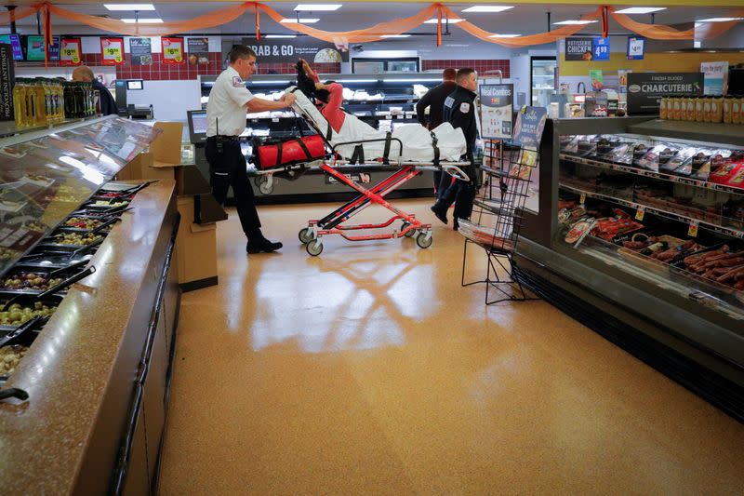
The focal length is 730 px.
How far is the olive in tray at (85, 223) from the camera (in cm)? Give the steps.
Opposite edges: (63, 223), (102, 223)
True span ≈ 19.6 cm
Span in the image = 102 − 63 = 39 px
Distance from the camera = focal length × true span / span in the image = 730 × 19.6 / 39 = 366.9 cm
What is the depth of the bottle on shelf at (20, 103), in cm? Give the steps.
Opposite edges: (19, 82), (20, 129)
True span ≈ 24.3 cm
Span in the image = √((20 − 19)² + (129 − 82)²) = 47 px
Distance from the camera = focal length × true span / span in the image = 730 × 24.3 / 47 = 377.4 cm
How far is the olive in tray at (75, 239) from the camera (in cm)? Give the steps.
Opposite edges: (47, 238), (104, 238)
True span ≈ 25.5 cm
Span in the image = 104 − 47 = 57 px
Distance from the camera = focal length × true span / span in the image = 730 × 25.5 / 57 = 326.6 cm
